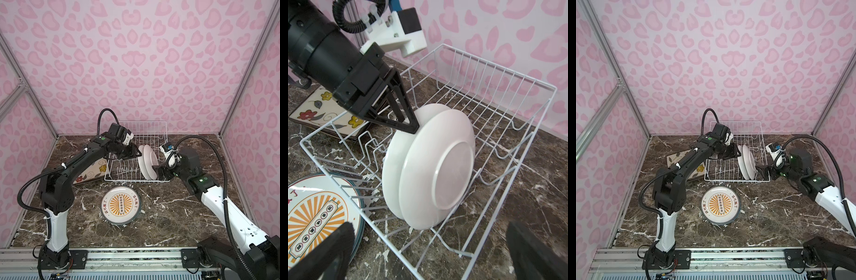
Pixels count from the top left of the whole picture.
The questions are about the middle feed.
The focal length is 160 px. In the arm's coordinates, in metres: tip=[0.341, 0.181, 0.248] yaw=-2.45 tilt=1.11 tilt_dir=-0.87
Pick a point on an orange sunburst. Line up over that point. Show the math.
Orange sunburst: pixel (304, 218)
Where the gripper would land: (431, 254)
Error right in the image: about -0.251 m
Error up in the image: about 0.052 m
Image right, in the arm's axes = (cos(yaw), sin(yaw)) = (cos(-2.45), sin(-2.45)) = (-0.770, -0.638)
Image up, in the arm's axes = (-sin(yaw), cos(yaw)) = (0.638, -0.770)
Move = error right * image right + error up * image up = -0.251 * (-0.770, -0.638) + 0.052 * (0.638, -0.770) = (0.226, 0.120) m
Target = tip + move = (0.341, 0.181) + (0.226, 0.120) = (0.567, 0.301) m
Distance to move = sqrt(0.226^2 + 0.120^2) = 0.256 m
Lined up before the move (within 0.02 m)? 0.256 >= 0.02, so no
